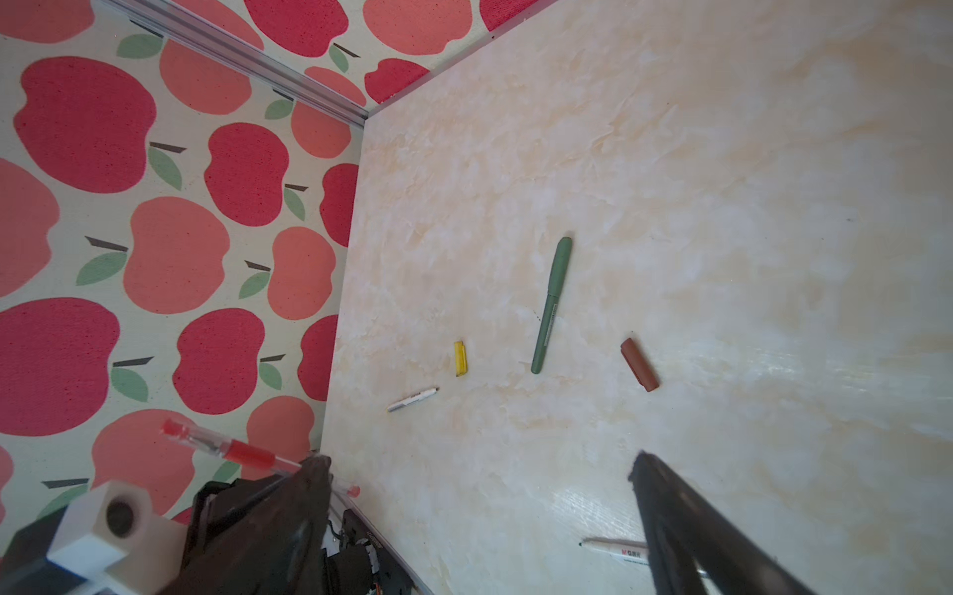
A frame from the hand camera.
> Guess how far the white-barrelled pen seen at (402, 403) is from the lens. In cm, please. Return JSON.
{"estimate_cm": 50.9}
> In the photo, does the white-barrelled pen seen at (402, 403) appear to the left of the hand? Return JSON.
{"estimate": true}
